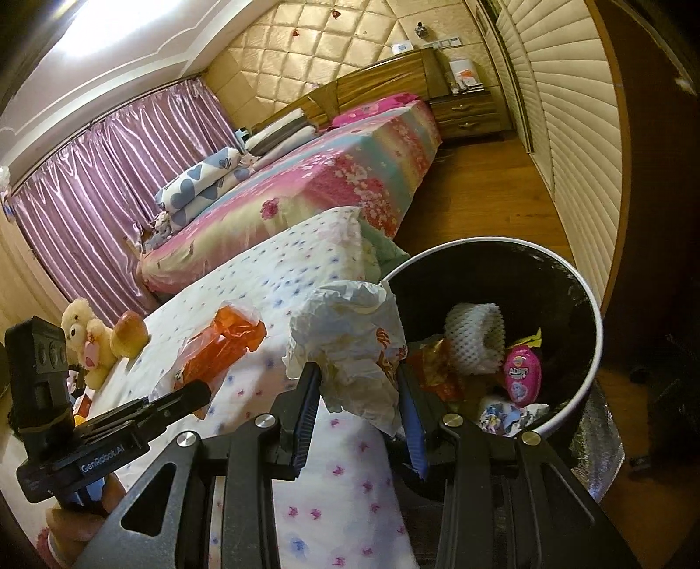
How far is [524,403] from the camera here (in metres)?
0.210

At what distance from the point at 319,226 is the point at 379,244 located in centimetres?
13.3

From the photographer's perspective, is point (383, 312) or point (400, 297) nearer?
point (383, 312)

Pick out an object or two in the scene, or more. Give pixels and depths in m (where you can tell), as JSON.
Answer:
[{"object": "bin", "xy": [573, 394]}, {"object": "floor", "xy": [495, 197], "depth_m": 1.128}]

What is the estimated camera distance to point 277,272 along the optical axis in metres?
0.332

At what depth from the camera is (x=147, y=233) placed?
6.565 ft

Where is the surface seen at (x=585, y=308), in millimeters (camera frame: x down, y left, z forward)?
(6, -171, 147)

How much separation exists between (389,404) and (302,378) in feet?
0.126

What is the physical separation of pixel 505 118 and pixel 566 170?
157.1 cm

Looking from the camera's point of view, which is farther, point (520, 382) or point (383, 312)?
point (520, 382)

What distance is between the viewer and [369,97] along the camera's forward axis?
192.2cm

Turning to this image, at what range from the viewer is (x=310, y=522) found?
11.1cm

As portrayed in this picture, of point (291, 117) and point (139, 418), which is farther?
point (291, 117)

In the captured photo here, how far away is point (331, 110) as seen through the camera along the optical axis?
84.21 inches

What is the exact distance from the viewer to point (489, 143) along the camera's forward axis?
166.8cm

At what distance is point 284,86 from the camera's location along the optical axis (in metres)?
2.188

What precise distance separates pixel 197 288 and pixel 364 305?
465 mm

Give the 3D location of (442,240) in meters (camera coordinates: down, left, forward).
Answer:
(-0.249, -0.362, 1.057)
